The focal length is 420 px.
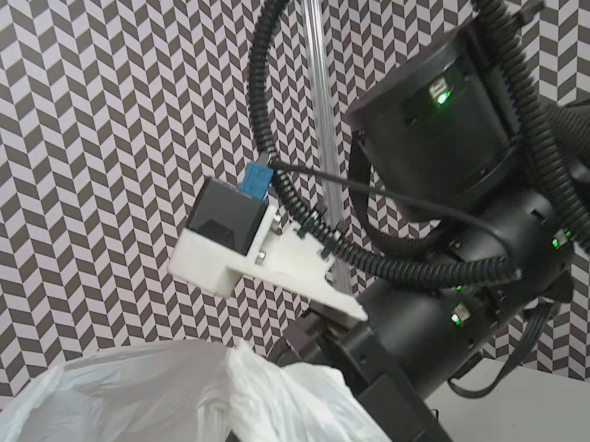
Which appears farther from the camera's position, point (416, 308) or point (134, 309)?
point (134, 309)

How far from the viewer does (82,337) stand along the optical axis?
62.1 cm

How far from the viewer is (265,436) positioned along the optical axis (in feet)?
0.304

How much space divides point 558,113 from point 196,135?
2.076ft

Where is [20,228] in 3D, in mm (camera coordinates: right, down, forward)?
(-378, 13, 565)

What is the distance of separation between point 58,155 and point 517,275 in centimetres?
60.9

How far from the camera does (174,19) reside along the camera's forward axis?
73.2cm

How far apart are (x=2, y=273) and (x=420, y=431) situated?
588mm

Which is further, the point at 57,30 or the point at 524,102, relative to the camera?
the point at 57,30

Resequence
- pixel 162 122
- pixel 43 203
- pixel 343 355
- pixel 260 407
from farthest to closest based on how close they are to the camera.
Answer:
pixel 162 122, pixel 43 203, pixel 343 355, pixel 260 407

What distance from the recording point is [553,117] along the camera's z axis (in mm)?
222

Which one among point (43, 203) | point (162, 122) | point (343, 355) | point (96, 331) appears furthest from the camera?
point (162, 122)

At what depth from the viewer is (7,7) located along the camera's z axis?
1.816 feet

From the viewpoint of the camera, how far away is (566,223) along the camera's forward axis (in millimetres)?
185

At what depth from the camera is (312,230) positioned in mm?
213

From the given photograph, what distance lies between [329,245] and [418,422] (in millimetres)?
84

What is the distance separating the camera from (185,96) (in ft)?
2.467

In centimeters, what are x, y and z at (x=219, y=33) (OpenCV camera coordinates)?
(-13.9, -31.7, 80.3)

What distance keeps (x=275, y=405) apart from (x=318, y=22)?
0.966m

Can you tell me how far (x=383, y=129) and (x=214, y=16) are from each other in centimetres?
69.4

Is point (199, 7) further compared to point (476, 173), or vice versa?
point (199, 7)

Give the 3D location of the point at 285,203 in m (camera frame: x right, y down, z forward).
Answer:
(-0.004, -0.007, 0.211)

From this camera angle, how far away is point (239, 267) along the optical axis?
191 millimetres
